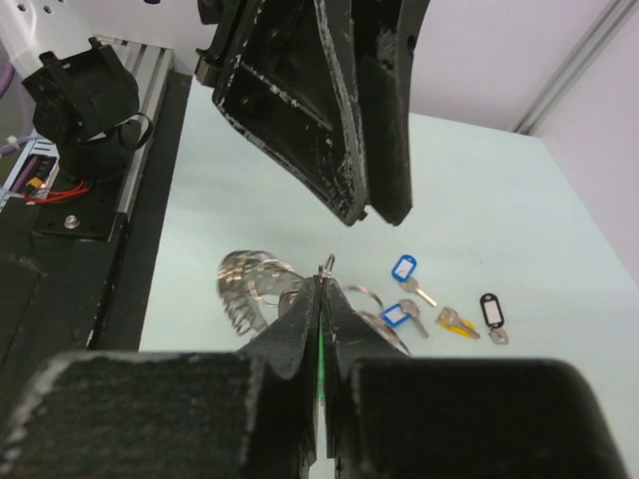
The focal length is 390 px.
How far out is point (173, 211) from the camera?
0.465m

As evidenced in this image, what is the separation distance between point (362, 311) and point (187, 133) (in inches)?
13.87

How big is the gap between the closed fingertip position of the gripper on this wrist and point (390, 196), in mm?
48

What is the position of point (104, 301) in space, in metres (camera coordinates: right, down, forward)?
(-0.215, 0.059, 0.378)

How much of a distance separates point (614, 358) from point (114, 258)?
0.622 metres

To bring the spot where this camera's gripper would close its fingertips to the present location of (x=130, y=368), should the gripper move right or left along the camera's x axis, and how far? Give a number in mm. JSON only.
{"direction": "left", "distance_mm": 16}

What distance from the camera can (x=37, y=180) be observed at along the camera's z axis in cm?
43.7

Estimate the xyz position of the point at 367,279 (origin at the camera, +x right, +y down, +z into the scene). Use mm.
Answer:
(53, 46, 476)

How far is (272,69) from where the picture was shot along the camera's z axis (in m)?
0.162

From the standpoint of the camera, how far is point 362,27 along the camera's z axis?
6.49 inches

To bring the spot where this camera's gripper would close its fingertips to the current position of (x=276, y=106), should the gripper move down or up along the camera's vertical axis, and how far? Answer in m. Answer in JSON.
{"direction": "up", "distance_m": 0.074}

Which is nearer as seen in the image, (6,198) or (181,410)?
(181,410)

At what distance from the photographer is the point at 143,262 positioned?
1.376ft

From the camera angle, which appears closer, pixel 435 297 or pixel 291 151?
pixel 291 151

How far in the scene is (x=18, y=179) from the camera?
434 mm

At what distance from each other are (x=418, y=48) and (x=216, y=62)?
0.633 metres

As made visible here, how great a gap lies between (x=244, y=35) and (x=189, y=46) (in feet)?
1.974

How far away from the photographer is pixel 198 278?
16.47 inches

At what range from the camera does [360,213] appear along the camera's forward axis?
0.478 feet

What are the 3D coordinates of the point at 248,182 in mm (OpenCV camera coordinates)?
(-101, -80, 523)

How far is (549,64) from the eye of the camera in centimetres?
73.9

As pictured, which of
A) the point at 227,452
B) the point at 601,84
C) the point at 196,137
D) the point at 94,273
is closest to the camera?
the point at 227,452

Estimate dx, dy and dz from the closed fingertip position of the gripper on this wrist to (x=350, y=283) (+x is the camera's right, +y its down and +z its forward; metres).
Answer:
(0.033, 0.033, 0.317)

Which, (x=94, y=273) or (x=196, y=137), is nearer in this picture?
(x=94, y=273)

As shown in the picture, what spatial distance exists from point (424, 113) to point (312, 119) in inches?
28.51

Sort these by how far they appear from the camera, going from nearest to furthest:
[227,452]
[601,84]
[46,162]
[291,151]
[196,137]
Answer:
1. [227,452]
2. [291,151]
3. [46,162]
4. [196,137]
5. [601,84]

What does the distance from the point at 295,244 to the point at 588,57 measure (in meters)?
0.662
